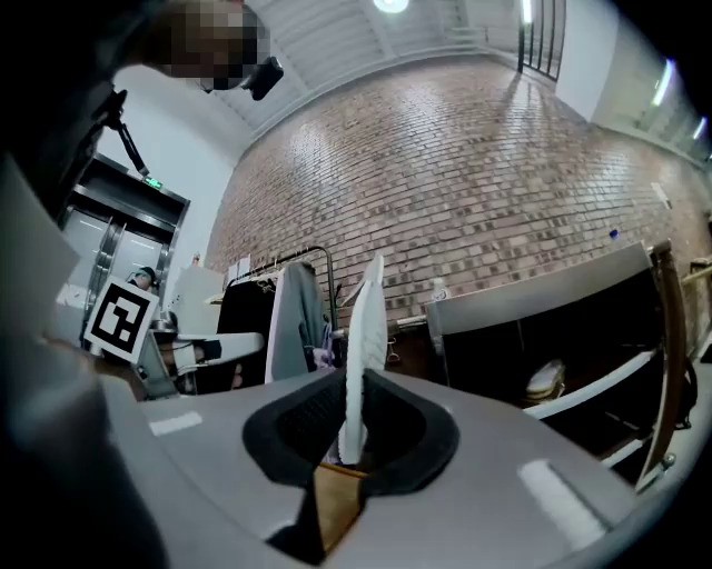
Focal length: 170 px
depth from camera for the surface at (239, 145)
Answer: 2820 mm, roughly.
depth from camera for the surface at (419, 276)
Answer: 838 mm, roughly.
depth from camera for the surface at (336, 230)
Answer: 1128 mm, roughly.
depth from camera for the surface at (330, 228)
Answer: 1156 mm, roughly.
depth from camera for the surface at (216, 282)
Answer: 1584 mm, roughly.
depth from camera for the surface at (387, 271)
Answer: 914 mm, roughly.
